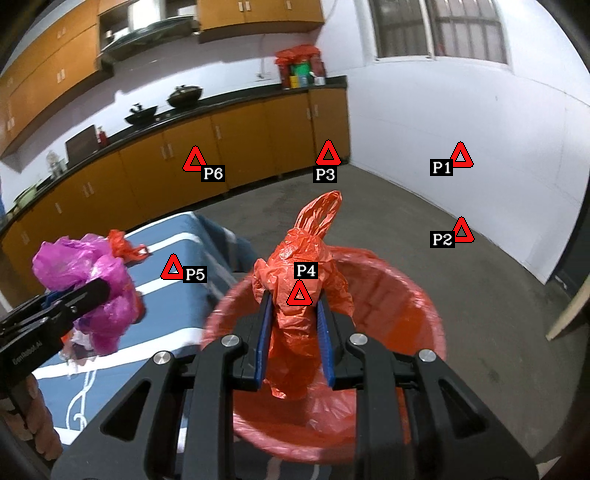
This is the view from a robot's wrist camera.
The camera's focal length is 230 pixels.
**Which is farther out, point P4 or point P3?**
Point P3.

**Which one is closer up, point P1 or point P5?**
Point P5 is nearer the lens.

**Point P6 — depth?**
It's roughly 1.462 m from the lens.

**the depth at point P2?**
That's 1.049 m.

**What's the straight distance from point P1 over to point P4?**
1.340 m or so.

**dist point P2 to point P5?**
They're about 1.360 m apart.

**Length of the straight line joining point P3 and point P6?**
1.088 m or so.

